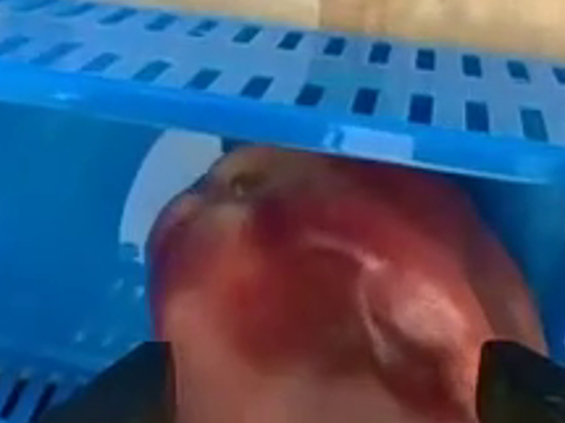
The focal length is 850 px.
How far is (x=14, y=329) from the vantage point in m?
0.21

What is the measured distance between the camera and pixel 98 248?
192 mm

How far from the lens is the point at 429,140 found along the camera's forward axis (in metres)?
0.09

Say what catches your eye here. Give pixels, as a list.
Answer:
- red apple (335, 405)

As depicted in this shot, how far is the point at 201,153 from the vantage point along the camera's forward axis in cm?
17.3
